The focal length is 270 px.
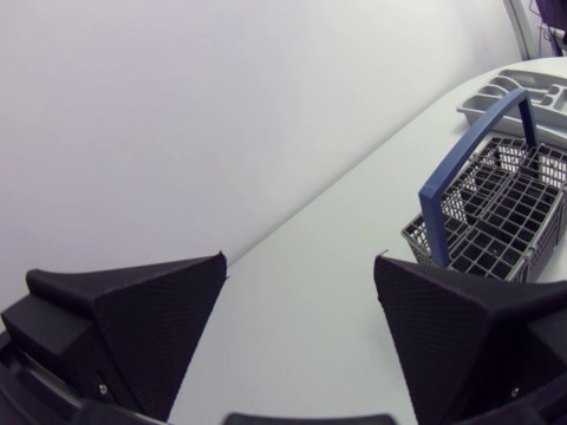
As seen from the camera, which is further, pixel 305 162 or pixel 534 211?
pixel 305 162

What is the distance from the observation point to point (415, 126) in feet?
2.258

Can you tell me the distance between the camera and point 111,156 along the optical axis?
21.61 inches

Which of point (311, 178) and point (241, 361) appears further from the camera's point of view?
point (311, 178)

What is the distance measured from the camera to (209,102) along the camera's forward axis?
57.6 centimetres

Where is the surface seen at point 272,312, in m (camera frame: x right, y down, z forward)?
(-0.025, 0.196, 0.502)

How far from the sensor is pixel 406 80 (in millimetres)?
693

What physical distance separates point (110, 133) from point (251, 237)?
46.1 centimetres

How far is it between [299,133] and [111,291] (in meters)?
0.659

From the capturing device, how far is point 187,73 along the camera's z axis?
536 millimetres

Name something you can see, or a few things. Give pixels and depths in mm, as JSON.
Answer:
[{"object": "basket", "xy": [497, 206], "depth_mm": 220}]

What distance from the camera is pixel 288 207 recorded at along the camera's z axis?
0.728 m

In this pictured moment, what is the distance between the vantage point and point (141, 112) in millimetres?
537

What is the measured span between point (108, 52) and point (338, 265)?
2.337 ft

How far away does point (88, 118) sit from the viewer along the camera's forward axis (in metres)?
0.496

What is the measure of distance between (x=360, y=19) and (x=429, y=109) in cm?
35.4

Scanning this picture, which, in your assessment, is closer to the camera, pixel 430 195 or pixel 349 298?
pixel 430 195

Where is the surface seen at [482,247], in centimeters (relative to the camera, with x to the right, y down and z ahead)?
(19.7, 3.9, 21.3)
